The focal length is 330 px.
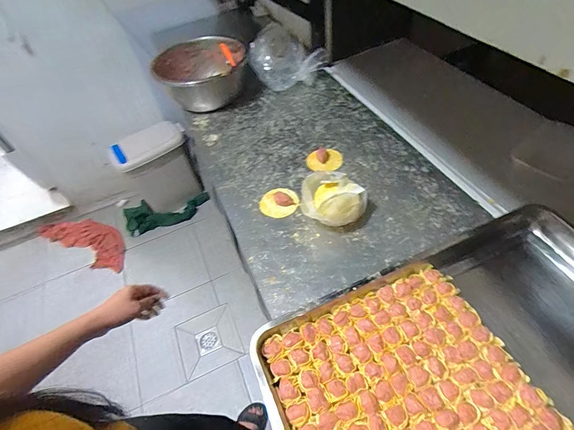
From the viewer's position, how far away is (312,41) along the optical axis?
968 millimetres

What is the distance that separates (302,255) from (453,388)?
1.047 ft

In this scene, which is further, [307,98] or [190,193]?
[190,193]

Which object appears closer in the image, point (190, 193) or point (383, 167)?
point (383, 167)

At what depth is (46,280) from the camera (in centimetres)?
163.2

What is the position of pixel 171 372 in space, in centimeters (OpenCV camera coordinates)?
(-46.7, 63.5, 131.6)

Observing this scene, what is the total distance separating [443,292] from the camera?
53.3cm

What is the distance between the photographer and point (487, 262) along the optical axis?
1.900 ft

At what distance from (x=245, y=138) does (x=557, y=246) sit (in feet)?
2.38

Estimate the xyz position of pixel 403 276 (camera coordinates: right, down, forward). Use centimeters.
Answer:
(20.0, 10.5, 56.0)

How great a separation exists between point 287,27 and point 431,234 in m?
0.73

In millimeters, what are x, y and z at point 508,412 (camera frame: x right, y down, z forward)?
(289, 258, 425)

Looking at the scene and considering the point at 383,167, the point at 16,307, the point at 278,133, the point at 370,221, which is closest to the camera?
the point at 370,221

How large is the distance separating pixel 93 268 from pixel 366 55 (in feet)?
5.21

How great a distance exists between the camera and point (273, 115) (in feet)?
3.11

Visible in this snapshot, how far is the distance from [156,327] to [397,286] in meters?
1.22

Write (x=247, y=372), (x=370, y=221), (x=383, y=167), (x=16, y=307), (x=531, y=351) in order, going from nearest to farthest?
(x=531, y=351), (x=370, y=221), (x=383, y=167), (x=247, y=372), (x=16, y=307)

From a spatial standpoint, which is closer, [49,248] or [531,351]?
[531,351]

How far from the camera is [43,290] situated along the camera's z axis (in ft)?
5.32

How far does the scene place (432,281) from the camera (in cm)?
54.8

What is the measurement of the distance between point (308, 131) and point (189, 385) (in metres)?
1.07

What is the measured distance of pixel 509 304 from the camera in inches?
21.38

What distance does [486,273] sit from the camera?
57.2 centimetres
